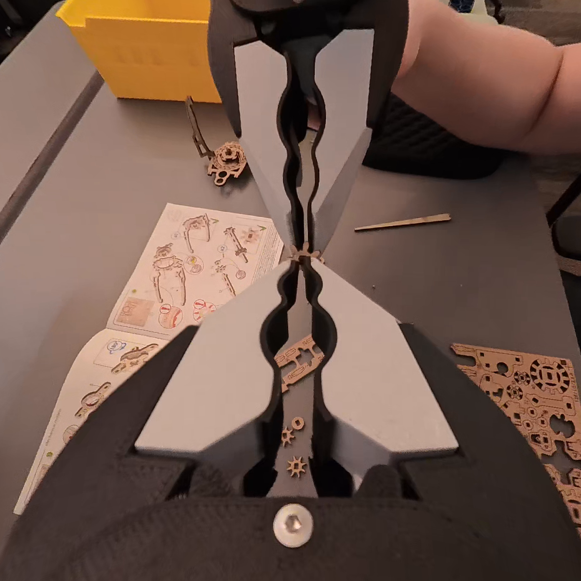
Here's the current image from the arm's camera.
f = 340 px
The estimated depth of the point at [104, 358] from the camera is 290 millimeters.
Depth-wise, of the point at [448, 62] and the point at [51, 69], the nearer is the point at [448, 62].
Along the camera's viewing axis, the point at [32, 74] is 521 millimeters out.
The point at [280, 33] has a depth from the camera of 161 millimeters.
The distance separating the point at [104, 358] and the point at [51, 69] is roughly 499 millimeters.
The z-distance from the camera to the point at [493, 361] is 282 millimeters.
